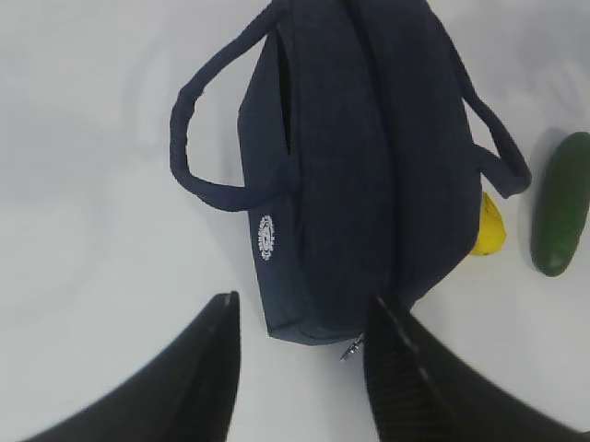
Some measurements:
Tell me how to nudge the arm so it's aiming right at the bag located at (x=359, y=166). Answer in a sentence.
The offset is 29 mm to the right and 11 mm up.
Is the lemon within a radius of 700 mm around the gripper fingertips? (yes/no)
Yes
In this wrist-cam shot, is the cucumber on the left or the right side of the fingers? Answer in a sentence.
The answer is right.
